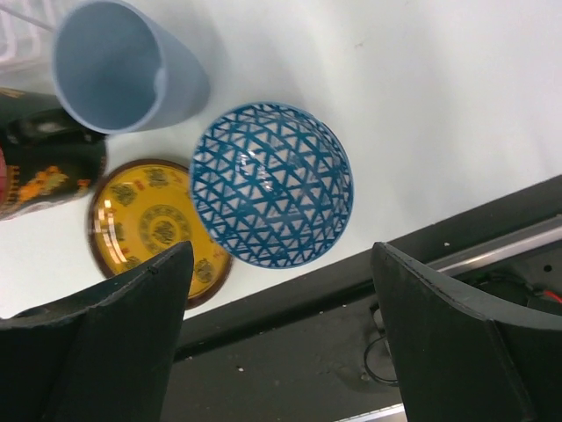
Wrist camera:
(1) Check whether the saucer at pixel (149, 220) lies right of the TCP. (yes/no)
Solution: no
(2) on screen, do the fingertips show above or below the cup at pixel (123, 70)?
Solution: below
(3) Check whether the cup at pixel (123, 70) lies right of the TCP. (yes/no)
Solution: no
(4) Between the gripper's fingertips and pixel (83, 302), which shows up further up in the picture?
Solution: the gripper's fingertips
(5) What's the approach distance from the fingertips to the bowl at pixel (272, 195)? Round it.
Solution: roughly 10 cm
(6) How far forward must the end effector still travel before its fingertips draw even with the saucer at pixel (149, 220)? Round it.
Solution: roughly 12 cm
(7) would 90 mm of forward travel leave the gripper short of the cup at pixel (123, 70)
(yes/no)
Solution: yes
